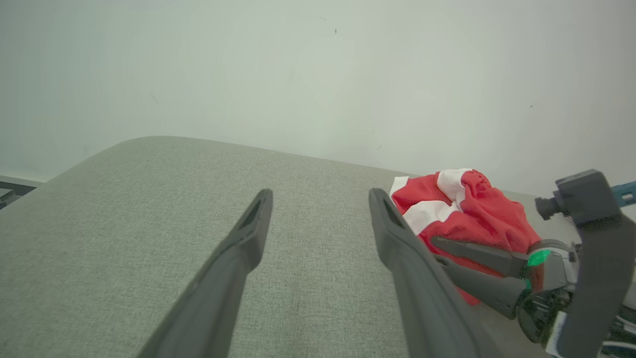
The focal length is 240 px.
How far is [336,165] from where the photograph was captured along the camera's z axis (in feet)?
1.469

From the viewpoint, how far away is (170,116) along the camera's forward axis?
0.592 m

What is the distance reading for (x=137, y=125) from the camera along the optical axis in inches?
23.69

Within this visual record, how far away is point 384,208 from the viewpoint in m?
0.092

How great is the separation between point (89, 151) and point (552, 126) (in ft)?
4.065

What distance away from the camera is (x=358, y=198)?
13.66 inches

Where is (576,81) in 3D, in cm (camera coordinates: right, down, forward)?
(64.4, -22.5, 55.1)

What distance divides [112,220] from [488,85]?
74.6 cm

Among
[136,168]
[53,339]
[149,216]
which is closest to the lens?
[53,339]

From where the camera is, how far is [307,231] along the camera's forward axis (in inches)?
10.51

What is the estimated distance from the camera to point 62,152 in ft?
2.083

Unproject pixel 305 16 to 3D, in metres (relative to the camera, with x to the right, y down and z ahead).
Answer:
(-0.020, -0.327, 0.501)

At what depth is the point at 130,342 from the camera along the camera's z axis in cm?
15.1

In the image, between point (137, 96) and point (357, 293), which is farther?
point (137, 96)

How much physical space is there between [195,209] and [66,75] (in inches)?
23.54

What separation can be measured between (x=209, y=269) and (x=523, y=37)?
2.445ft

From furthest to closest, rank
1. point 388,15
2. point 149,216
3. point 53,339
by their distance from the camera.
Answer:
point 388,15
point 149,216
point 53,339

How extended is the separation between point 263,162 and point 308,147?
24.6 centimetres

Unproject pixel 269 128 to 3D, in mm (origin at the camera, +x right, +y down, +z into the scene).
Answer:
(-115, -111, 609)

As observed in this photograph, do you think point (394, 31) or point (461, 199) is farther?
point (394, 31)

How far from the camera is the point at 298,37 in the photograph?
0.518 metres

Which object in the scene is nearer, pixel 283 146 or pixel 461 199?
pixel 461 199

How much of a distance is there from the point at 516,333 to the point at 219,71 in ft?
2.120
